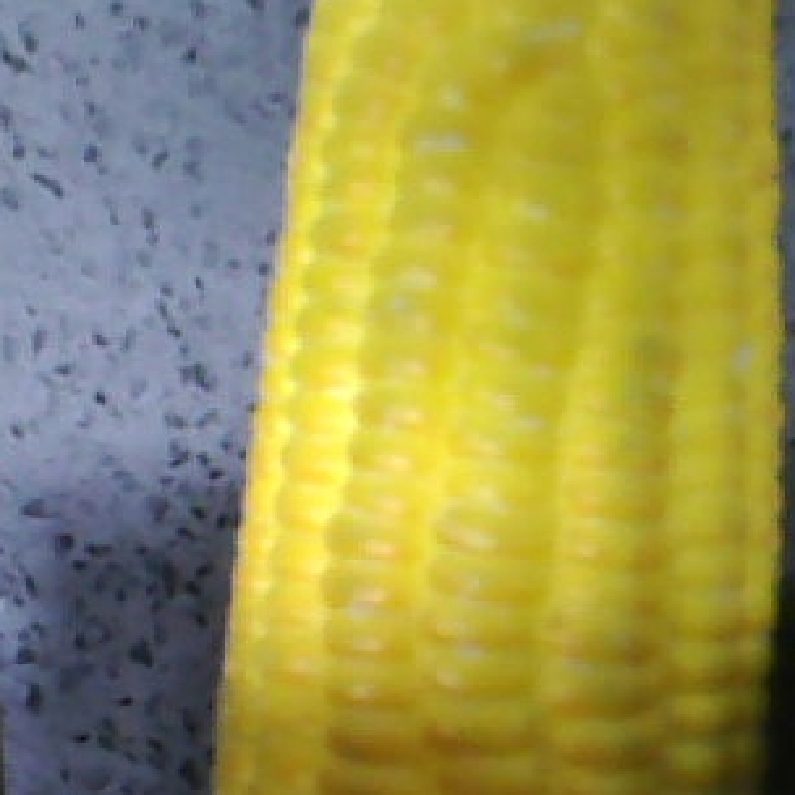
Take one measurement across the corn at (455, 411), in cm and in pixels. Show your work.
Real span ≈ 4.4 cm
Opposite edges: (263, 400), (778, 431)
Span in pixels = √((778 - 263)² + (431 - 400)²) = 516 px
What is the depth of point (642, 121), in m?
0.104
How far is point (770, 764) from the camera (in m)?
0.114
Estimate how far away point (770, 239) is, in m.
0.111
